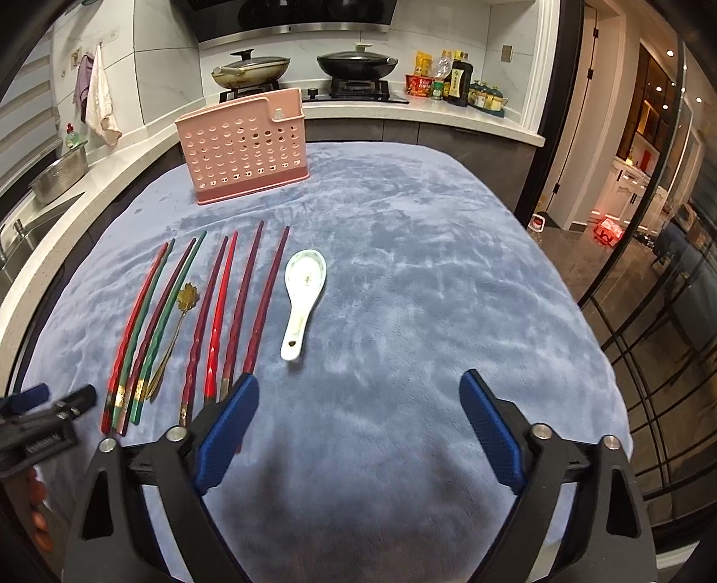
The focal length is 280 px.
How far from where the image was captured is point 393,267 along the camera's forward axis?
26.8cm

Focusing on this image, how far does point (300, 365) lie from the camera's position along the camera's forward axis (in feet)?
0.644

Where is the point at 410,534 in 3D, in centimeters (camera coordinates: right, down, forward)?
(3.0, 14.0, 12.1)

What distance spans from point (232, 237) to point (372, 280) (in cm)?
17.8

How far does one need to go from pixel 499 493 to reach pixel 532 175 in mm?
1216

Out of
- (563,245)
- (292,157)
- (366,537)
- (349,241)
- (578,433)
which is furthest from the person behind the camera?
(563,245)

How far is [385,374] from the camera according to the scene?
0.193 meters

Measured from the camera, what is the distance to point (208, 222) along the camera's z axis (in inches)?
12.87

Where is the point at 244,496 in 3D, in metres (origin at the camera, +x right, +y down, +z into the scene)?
(-0.073, 0.123, 0.132)

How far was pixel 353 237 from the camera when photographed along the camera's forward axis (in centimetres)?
29.8

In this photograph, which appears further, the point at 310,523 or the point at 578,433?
the point at 578,433

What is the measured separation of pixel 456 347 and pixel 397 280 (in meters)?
0.084

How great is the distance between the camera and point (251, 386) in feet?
0.336

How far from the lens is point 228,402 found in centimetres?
8.6

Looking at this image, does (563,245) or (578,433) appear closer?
(578,433)

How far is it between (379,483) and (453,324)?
0.139 meters

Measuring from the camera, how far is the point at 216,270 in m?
0.262

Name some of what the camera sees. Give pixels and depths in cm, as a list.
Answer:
- blue cloth (425,292): 24.7 cm
- pink perforated utensil holder (244,148): 32.9 cm
- white ceramic spoon (302,301): 22.9 cm
- gold spoon (187,298): 23.2 cm
